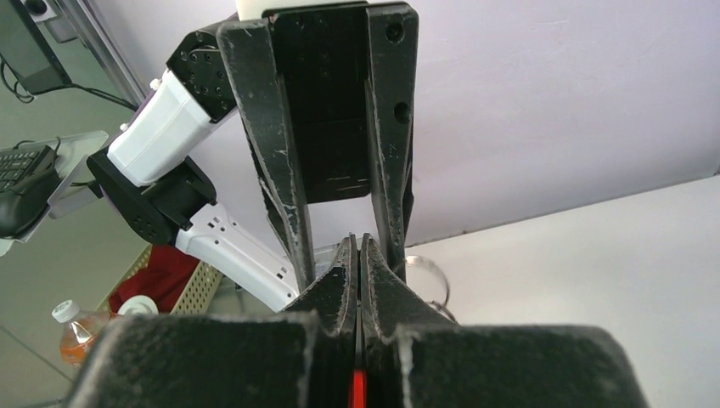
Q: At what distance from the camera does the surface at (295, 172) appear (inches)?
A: 6.2
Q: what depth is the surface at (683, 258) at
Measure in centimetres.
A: 54.1
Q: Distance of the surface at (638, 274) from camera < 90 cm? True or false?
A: True
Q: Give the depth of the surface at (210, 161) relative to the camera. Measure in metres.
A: 0.706
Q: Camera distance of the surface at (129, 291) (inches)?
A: 29.6
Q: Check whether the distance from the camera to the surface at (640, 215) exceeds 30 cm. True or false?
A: True
